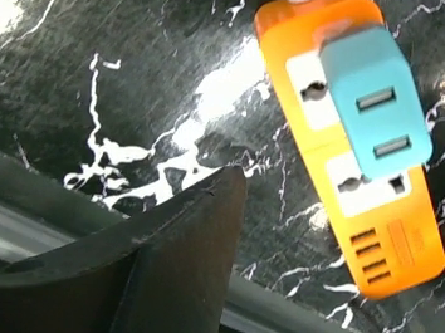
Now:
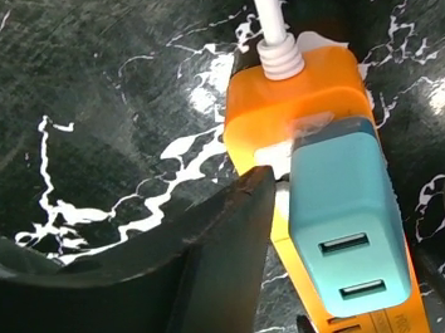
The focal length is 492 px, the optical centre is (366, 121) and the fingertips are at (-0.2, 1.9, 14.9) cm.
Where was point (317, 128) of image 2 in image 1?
[339, 31]
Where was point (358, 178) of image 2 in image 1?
[382, 49]
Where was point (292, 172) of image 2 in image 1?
[322, 64]
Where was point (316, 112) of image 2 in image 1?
[337, 19]
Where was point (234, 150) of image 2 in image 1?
[267, 60]
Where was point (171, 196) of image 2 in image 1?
[205, 131]
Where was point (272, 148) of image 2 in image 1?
[301, 57]
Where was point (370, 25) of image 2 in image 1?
out of view
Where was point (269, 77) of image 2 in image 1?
[293, 0]
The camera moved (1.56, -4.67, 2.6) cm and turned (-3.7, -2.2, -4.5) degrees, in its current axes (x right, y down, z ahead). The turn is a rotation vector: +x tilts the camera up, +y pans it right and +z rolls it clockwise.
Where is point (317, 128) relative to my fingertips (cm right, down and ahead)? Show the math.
In image 1: (339, 31)
Lens distortion: small
Corrected for the turn = (339, 31) rotated by (3.7, 2.2, 4.5) degrees = (366, -3)
Shift in y = -3 − 128 = -131 px
Pixels from centre = -3 − 121 = -124 px
Depth = (focal length × move down − pixels from centre × move ahead) ÷ shift = (492 × (-4.67) − (-124) × 2.6) ÷ (-131) = (-2297.64 − (-322.4)) ÷ (-131) = -1975.24 ÷ (-131) = 15.1 cm
Right of the camera = (x − centre x) × depth ÷ focal length = (317 − 366) × 15.1 ÷ 492 = -1.5 cm
Down from the camera = (y − centre y) × depth ÷ focal length = (128 − 121) × 15.1 ÷ 492 = 0.2 cm
From the fingertips = (right, down, depth) − fingertips = (-1.5, 0.2, 15.1) − (-0.2, 1.9, 14.9) = (-1.3, -1.7, 0.2) cm
Would closing now pinch that exact spot? maybe
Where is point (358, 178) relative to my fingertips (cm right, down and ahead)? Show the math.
In image 1: (382, 49)
Lens distortion: small
Corrected for the turn = (382, 49) rotated by (3.7, 2.2, 4.5) degrees = (408, 18)
Shift in y = 18 − 178 = -160 px
Pixels from centre = 18 − 121 = -103 px
Depth = (focal length × move down − pixels from centre × move ahead) ÷ shift = (492 × (-4.67) − (-103) × 2.6) ÷ (-160) = (-2297.64 − (-267.8)) ÷ (-160) = -2029.84 ÷ (-160) = 12.7 cm
Right of the camera = (x − centre x) × depth ÷ focal length = (358 − 366) × 12.7 ÷ 492 = -0.2 cm
Down from the camera = (y − centre y) × depth ÷ focal length = (178 − 121) × 12.7 ÷ 492 = 1.5 cm
From the fingertips = (right, down, depth) − fingertips = (-0.2, 1.5, 12.7) − (-0.2, 1.9, 14.9) = (0.0, -0.4, -2.2) cm
Would closing now pinch that exact spot? no
